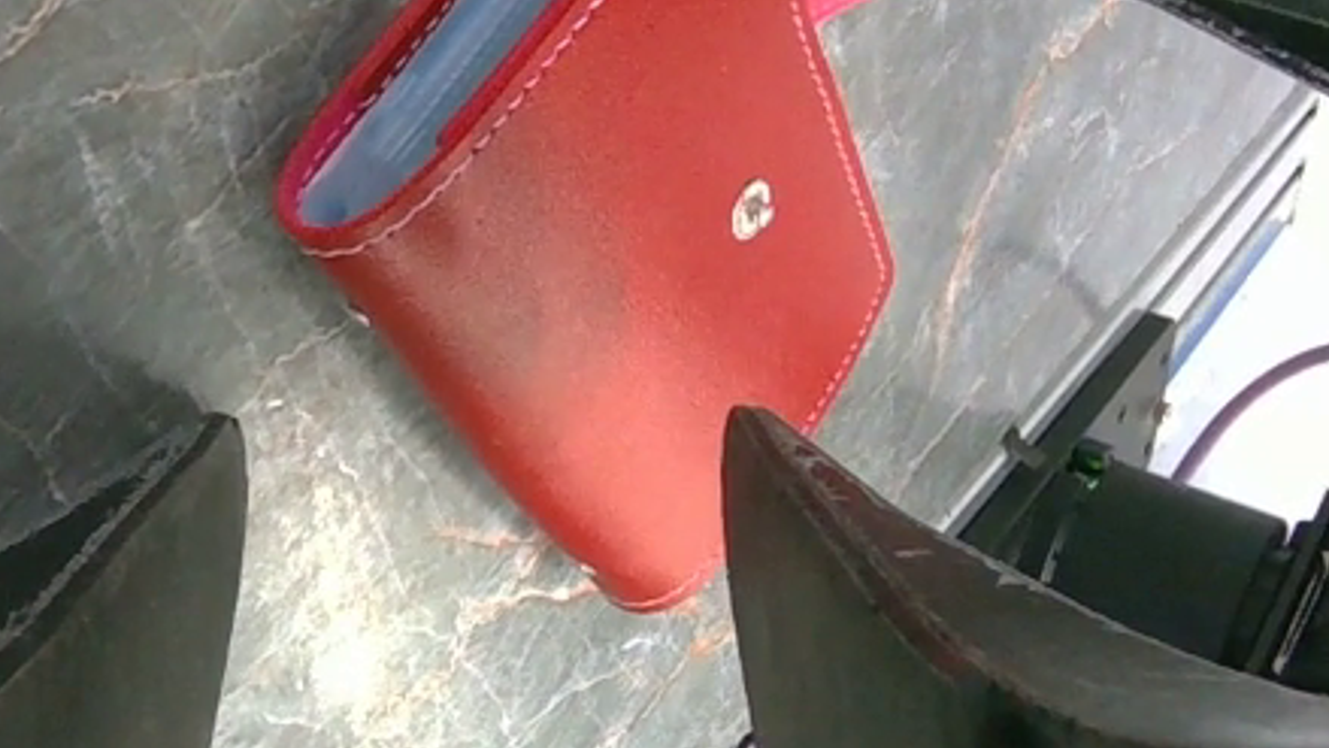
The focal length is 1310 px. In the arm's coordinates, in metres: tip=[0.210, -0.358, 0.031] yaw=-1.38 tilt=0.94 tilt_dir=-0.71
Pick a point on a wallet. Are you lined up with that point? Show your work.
Wallet: pixel (573, 198)
Where the gripper would land, going straight down: (337, 383)
Offset right in the image ≈ 0.019 m
Offset up in the image ≈ 0.024 m
Image right, in the arm's axes = (cos(yaw), sin(yaw)) = (cos(-1.38), sin(-1.38)) = (0.190, -0.982)
Image up, in the arm's axes = (-sin(yaw), cos(yaw)) = (0.982, 0.190)
Move = offset right × image right + offset up × image up = 0.019 × (0.190, -0.982) + 0.024 × (0.982, 0.190) = (0.027, -0.014) m
New position = tip + move = (0.210, -0.358) + (0.027, -0.014) = (0.237, -0.372) m
Distance to move = √(0.027² + (-0.014)²) = 0.030 m
Lined up (within 0.02 m)? 0.030 ≥ 0.02, so no
